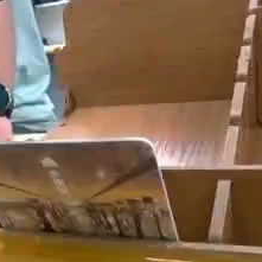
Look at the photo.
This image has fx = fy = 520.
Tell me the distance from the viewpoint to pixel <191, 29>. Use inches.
11.0 inches
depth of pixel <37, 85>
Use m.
1.030 meters
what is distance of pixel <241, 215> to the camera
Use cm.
16.6 centimeters
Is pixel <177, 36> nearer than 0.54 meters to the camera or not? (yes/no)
yes
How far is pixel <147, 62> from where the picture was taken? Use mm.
289 millimeters
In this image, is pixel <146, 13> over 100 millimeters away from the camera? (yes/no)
yes
